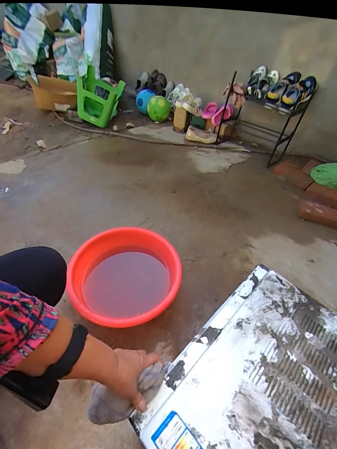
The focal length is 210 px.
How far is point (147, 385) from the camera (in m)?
0.331
